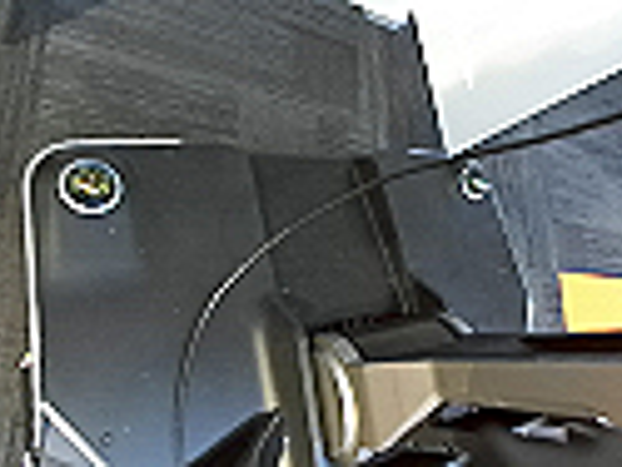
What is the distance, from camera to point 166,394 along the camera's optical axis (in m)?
0.415

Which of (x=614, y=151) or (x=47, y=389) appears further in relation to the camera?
(x=614, y=151)

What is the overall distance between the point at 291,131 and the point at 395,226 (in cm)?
38.2

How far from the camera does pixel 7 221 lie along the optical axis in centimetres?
64.3

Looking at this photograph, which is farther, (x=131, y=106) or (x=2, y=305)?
(x=131, y=106)

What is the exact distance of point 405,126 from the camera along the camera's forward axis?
1.056 metres

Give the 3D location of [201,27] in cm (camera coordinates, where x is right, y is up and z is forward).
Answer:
(-20.4, 38.8, 85.9)

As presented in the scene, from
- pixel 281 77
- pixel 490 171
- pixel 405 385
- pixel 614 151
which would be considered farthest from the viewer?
pixel 614 151

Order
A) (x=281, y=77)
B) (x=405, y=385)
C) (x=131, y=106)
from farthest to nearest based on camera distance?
(x=281, y=77)
(x=131, y=106)
(x=405, y=385)

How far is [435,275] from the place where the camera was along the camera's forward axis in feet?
1.992

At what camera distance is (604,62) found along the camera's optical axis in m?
0.693

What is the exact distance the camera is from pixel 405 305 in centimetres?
59.1

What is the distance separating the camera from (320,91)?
37.84 inches

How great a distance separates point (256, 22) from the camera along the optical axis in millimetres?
922

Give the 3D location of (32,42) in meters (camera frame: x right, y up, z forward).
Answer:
(-0.426, 0.294, 0.714)

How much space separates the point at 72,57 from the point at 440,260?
2.152 feet

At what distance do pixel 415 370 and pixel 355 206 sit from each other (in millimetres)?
328

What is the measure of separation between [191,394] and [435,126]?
90.7cm

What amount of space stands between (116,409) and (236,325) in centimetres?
13.1

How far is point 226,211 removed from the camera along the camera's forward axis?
50.8 cm

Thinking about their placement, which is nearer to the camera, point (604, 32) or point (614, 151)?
point (604, 32)

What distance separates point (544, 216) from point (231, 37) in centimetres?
95.9

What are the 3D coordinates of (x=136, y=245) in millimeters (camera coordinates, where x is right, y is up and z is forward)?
(-171, -13, 451)
